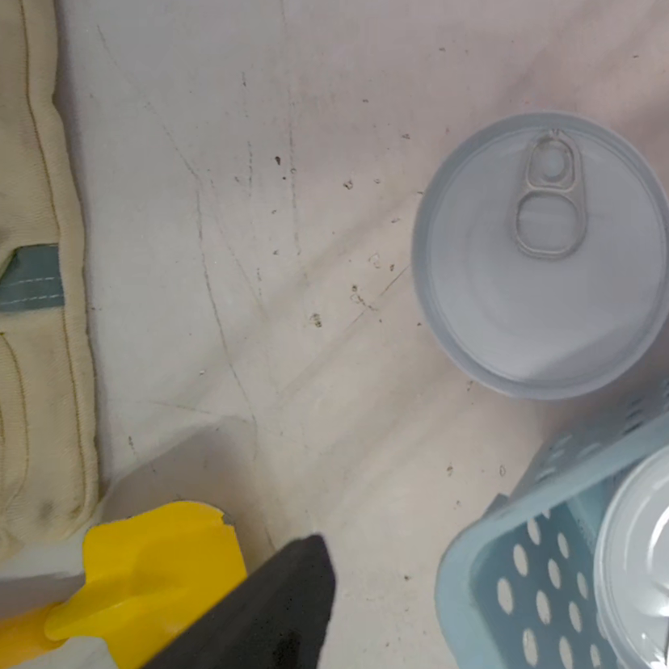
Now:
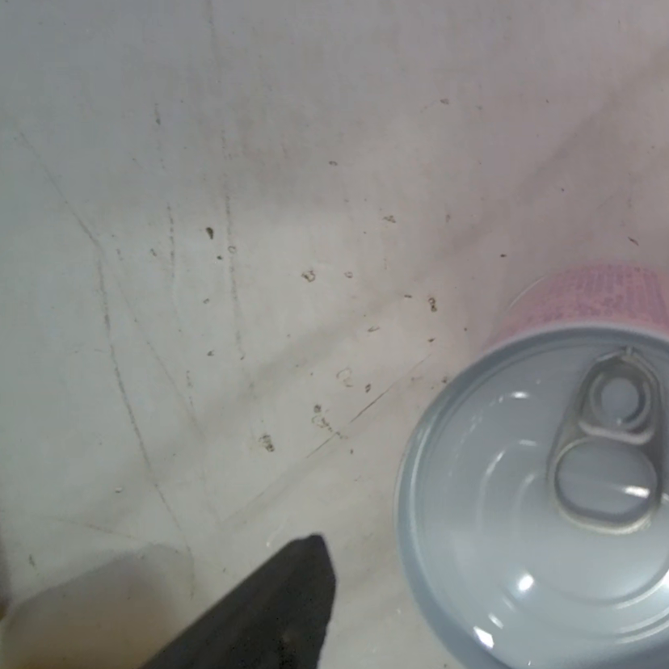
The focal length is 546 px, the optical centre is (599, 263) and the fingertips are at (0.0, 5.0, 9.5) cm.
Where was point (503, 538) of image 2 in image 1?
[487, 277]
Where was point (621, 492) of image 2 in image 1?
[559, 231]
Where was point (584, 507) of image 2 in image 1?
[536, 245]
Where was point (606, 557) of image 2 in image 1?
[553, 282]
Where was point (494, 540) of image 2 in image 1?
[482, 279]
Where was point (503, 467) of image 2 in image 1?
[481, 224]
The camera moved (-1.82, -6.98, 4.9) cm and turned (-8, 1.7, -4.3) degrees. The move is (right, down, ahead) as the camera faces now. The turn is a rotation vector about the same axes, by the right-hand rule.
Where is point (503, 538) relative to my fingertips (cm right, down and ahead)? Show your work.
Match in image 1: (487, 277)
Lens distortion: small
Corrected for the turn = (487, 277) rotated by (8, -1.7, 4.3) degrees = (471, 191)
Shift in y = 191 − 538 = -347 px
Pixels from centre = 191 − 263 = -72 px
Depth = (focal length × move down − pixels from centre × move ahead) ÷ shift = (546 × (-6.98) − (-72) × 4.9) ÷ (-347) = (-3811.08 − (-352.8)) ÷ (-347) = -3458.28 ÷ (-347) = 10.0 cm
Right of the camera ≈ -1.7 cm
Down from the camera ≈ 4.7 cm
Offset = (right, down, depth) − fingertips = (-1.7, 4.7, 10.0) − (0.0, 5.0, 9.5) = (-1.7, -0.3, 0.5) cm
Would closing now pinch that exact spot? maybe
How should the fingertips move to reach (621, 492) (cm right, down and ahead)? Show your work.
Match in image 1: (559, 231)
Lens distortion: small
Corrected for the turn = (559, 231) rotated by (8, -1.7, 4.3) degrees = (547, 150)
Shift in y = 150 − 492 = -342 px
Pixels from centre = 150 − 263 = -113 px
Depth = (focal length × move down − pixels from centre × move ahead) ÷ shift = (546 × (-6.98) − (-113) × 4.9) ÷ (-342) = (-3811.08 − (-553.7)) ÷ (-342) = -3257.38 ÷ (-342) = 9.5 cm
Right of the camera ≈ 0.4 cm
Down from the camera ≈ 3.7 cm
Offset = (right, down, depth) − fingertips = (0.4, 3.7, 9.5) − (0.0, 5.0, 9.5) = (0.4, -1.3, 0.0) cm
Would closing now pinch that exact spot? maybe
